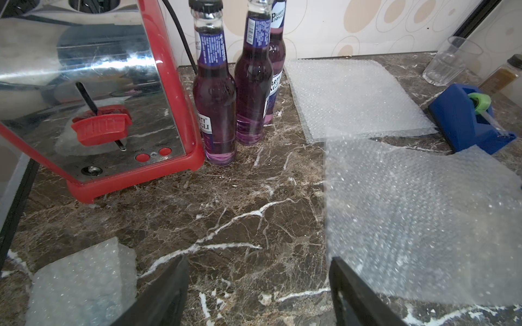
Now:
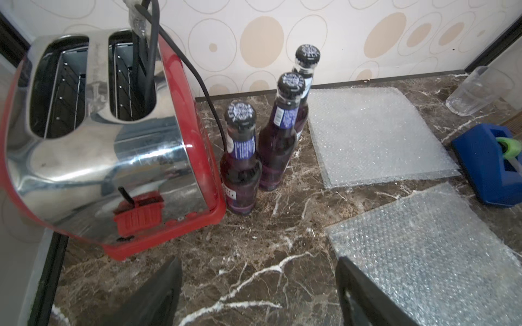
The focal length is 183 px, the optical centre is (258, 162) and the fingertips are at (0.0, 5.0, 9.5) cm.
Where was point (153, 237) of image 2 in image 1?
[123, 175]
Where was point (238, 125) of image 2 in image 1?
[202, 6]
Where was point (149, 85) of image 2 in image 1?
out of view
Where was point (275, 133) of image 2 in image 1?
[250, 56]
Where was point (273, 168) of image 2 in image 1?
[252, 106]
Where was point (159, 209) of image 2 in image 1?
[125, 121]
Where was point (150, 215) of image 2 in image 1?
[114, 124]
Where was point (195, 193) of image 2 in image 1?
[167, 121]
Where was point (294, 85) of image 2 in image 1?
out of view
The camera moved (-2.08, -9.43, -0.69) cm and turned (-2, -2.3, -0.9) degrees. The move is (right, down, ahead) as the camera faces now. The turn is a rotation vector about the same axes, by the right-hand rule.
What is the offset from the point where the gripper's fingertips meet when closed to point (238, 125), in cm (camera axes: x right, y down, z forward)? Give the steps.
In image 1: (202, 6)
Lens distortion: small
Without the rotation = (202, 6) rotated by (2, 2.3, 0.9) degrees = (211, -4)
Disparity in y = -4 - 125 = -129 px
Pixels from centre = -4 - 162 = -166 px
Depth = (focal length · move down - pixels from centre · move ahead) / disparity = (183 · (-9.43) - (-166) · (-0.69)) / (-129) = (-1725.69 - 114.54) / (-129) = -1840.23 / (-129) = 14.3 cm
Right of the camera ≈ -1.6 cm
Down from the camera ≈ -2.7 cm
From the fingertips = (right, down, depth) - fingertips = (-1.6, -2.7, 14.3) - (0.0, 5.0, 9.5) = (-1.6, -7.7, 4.8) cm
Between the fingers? no
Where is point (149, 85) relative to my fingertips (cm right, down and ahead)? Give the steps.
In image 1: out of view, so can't triangulate
Estimated depth ≈ 19.0 cm
Right of the camera ≈ -11.4 cm
Down from the camera ≈ -7.5 cm
From the fingertips = (right, down, depth) - fingertips = (-11.4, -7.5, 19.0) - (0.0, 5.0, 9.5) = (-11.4, -12.5, 9.5) cm
Between the fingers? no
